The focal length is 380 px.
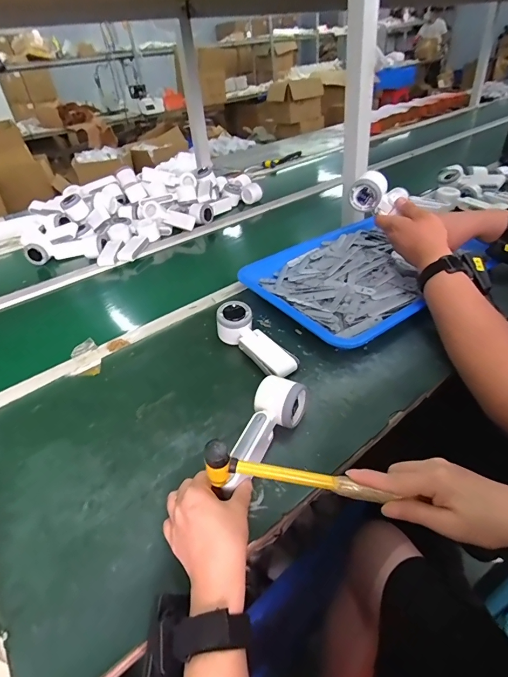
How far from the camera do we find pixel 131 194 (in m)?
1.166

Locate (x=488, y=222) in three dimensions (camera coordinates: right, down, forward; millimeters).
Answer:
(445, -220, 713)

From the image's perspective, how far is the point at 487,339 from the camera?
499 millimetres

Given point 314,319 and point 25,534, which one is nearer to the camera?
point 25,534

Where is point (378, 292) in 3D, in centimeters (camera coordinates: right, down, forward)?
(22.3, -8.3, 67.5)

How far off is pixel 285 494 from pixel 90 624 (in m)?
0.217

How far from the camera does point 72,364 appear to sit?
626 mm

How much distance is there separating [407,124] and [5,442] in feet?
7.952

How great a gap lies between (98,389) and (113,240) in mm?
538

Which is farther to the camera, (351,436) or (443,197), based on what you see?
(443,197)

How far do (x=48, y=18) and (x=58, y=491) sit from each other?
133.1 cm

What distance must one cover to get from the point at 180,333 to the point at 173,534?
38.3 centimetres

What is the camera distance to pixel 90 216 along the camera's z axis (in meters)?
1.055

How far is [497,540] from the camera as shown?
1.003ft

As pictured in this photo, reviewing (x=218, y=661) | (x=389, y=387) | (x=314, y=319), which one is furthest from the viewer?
(x=314, y=319)

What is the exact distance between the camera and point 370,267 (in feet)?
2.377

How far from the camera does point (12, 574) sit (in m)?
0.383

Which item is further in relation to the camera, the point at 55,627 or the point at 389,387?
the point at 389,387

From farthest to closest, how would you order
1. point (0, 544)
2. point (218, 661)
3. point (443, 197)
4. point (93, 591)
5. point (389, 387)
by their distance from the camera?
point (443, 197) → point (389, 387) → point (0, 544) → point (93, 591) → point (218, 661)

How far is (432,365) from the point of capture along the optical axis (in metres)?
0.561

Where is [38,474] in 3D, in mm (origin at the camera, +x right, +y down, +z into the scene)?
(-272, 171, 473)

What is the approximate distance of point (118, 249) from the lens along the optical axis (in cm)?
96.2

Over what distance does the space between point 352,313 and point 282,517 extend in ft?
1.179
